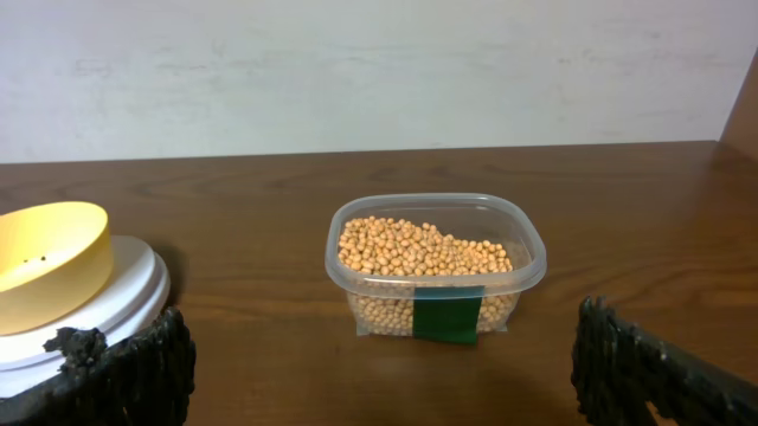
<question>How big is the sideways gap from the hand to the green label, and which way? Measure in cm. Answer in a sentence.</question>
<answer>Lining my fingers up with the green label takes a sideways move of 4.7 cm right.</answer>
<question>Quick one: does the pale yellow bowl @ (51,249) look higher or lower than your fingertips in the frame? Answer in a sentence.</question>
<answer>In the frame, the pale yellow bowl @ (51,249) appears higher than the fingertips.</answer>
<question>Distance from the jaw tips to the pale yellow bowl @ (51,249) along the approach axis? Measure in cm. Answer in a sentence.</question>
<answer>The along-axis distance from the fingertips to the pale yellow bowl works out to 20.4 cm.</answer>
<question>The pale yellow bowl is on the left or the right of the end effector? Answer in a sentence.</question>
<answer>The side of the gripper that the pale yellow bowl is on is the left.</answer>
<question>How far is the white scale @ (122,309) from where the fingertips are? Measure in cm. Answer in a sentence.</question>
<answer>The distance separating the white scale from the fingertips is 26.9 cm.</answer>
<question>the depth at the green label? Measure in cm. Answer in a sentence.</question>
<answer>The green label is at a depth of 25.9 cm.</answer>
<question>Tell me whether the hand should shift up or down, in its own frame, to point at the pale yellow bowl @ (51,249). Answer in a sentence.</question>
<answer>For pointing at the pale yellow bowl @ (51,249), the required vertical shift in gripper coordinates is down.</answer>
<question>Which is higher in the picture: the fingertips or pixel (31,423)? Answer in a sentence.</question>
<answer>The fingertips are higher in the picture.</answer>
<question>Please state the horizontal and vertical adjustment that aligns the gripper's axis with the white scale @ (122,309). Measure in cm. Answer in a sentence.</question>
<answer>The in-plane displacement from the gripper axis to the white scale @ (122,309) amounts to 18.9 cm left and 11.3 cm down.</answer>
